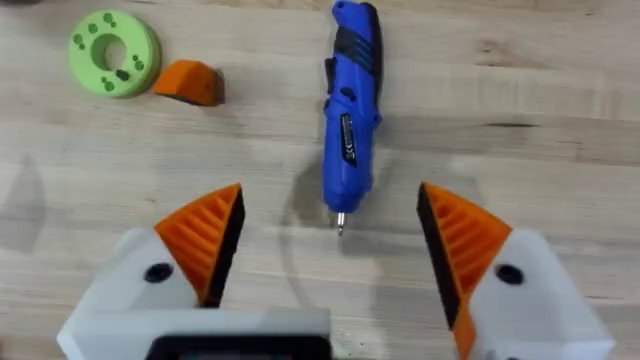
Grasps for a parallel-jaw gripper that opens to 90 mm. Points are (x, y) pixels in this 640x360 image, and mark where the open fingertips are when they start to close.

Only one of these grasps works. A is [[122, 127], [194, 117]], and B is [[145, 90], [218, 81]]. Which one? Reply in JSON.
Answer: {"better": "B", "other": "slips"}

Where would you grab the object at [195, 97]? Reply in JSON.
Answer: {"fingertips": [[170, 50], [187, 114]]}

